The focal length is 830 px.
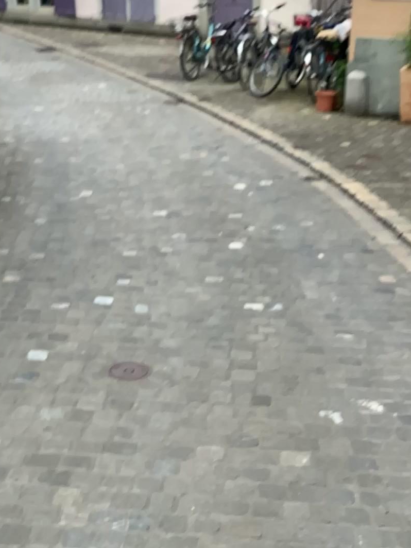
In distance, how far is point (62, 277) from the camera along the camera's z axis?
170 inches

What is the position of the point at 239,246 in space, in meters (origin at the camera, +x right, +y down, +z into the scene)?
(0.20, -0.16, 4.80)

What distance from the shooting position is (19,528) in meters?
2.43

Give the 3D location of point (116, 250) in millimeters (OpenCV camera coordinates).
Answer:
(-505, -132, 4678)

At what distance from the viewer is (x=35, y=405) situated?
3.12m

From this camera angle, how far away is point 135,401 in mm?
3174

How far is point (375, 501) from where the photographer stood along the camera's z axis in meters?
2.62

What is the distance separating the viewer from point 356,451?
2895 mm

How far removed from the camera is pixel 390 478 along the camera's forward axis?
108 inches

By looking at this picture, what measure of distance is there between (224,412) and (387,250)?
6.65 ft

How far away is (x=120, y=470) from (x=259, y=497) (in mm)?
458

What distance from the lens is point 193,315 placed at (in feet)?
13.1

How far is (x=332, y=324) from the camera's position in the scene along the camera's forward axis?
397 cm

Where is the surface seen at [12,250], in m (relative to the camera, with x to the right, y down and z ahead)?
(-1.08, -0.13, 4.58)
